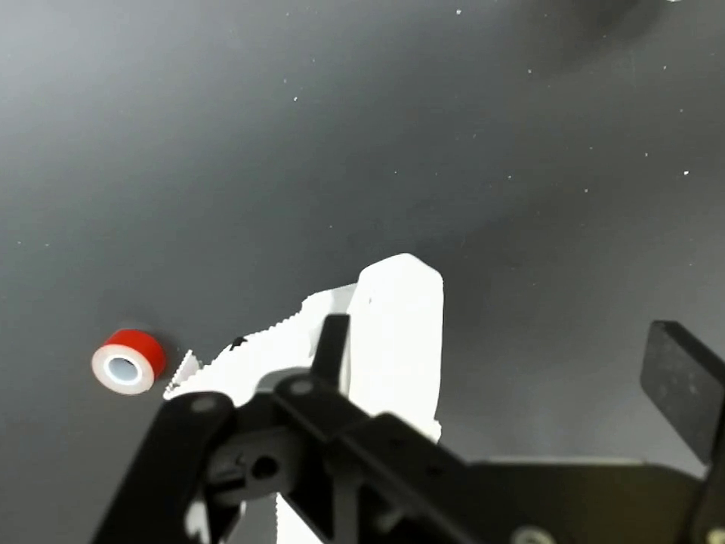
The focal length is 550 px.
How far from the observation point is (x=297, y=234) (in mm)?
433

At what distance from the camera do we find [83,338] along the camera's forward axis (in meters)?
0.50

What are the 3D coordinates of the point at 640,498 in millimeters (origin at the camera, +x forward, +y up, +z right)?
(85, -36, 44)

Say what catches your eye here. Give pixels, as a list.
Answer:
- towel (397, 332)

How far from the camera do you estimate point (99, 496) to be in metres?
0.60

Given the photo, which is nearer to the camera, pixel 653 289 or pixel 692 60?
pixel 692 60

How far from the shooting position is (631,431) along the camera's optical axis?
0.49m

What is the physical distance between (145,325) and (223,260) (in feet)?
0.33

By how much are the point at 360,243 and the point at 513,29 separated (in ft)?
0.61

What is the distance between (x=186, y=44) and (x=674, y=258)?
383 mm

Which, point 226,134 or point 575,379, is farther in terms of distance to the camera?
point 575,379

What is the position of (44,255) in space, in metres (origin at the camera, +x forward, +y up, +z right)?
(0.468, 0.013, -0.257)

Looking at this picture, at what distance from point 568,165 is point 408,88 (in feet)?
0.41

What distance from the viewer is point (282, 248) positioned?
440mm

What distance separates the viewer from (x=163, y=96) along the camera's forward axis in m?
0.40

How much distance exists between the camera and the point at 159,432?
0.10m

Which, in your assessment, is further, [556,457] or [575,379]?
[556,457]

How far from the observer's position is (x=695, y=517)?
2.83 inches
